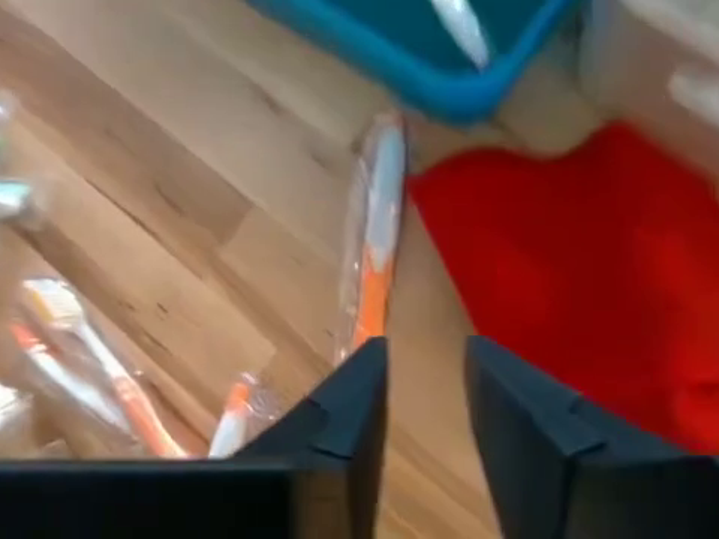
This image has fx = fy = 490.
1. What depth would a depth sensor at the camera report for the orange-handled toothbrush seen at (376,246)?
(1) 0.50 m (2) 0.32 m (3) 0.20 m (4) 0.78 m
3
2. What depth would a depth sensor at the camera report for the red cloth seen at (602,256)?
(1) 0.28 m (2) 0.17 m
2
3. What depth would a depth sensor at the camera report for the point at (143,77)?
(1) 0.06 m (2) 0.12 m (3) 0.24 m (4) 0.49 m
3
4. What depth would a depth sensor at the camera report for the point at (84,154)?
(1) 0.24 m (2) 0.13 m
1
5. What depth would a depth sensor at the camera report for the point at (276,321)?
(1) 0.42 m (2) 0.22 m
2
